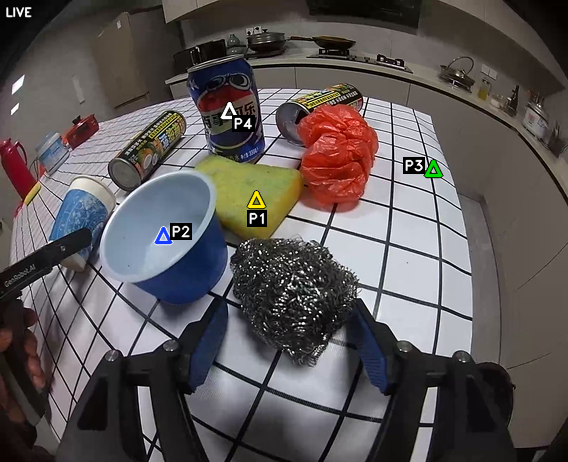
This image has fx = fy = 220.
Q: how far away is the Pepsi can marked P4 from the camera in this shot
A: Approximately 0.159 m
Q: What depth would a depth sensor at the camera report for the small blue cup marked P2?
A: Approximately 0.158 m
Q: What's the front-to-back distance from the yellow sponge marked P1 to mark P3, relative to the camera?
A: Approximately 0.052 m
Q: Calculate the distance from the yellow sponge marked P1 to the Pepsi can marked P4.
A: Approximately 0.090 m
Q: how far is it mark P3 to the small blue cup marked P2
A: Approximately 0.288 m
